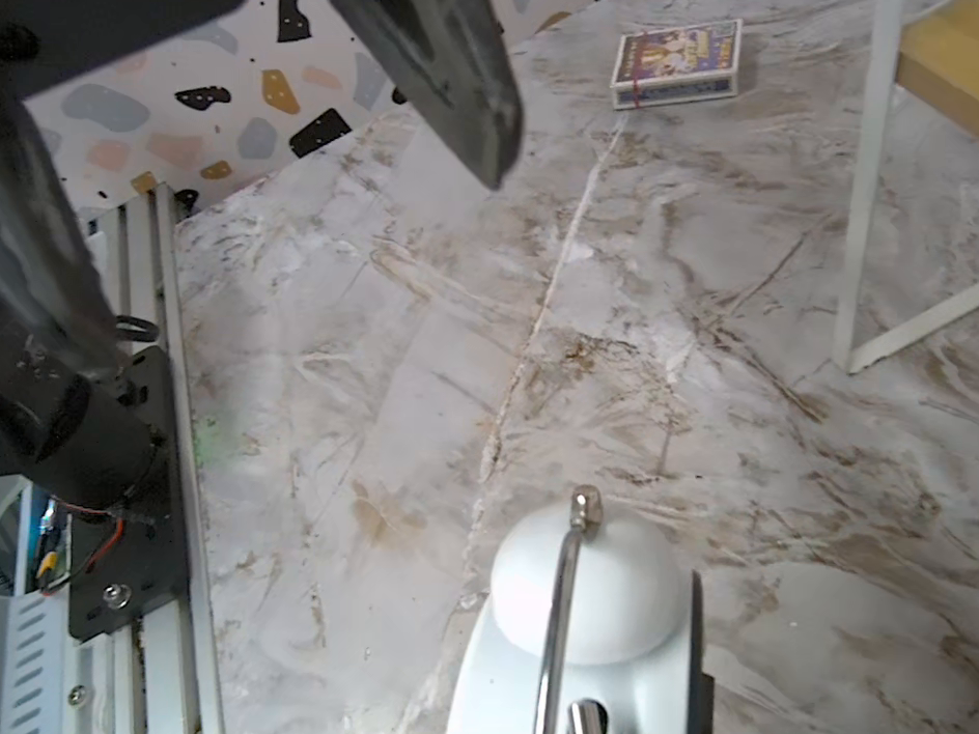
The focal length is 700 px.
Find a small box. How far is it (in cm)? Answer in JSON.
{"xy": [682, 62], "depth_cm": 49.8}
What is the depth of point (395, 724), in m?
0.33
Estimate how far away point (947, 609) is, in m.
0.29
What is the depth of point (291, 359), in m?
0.47
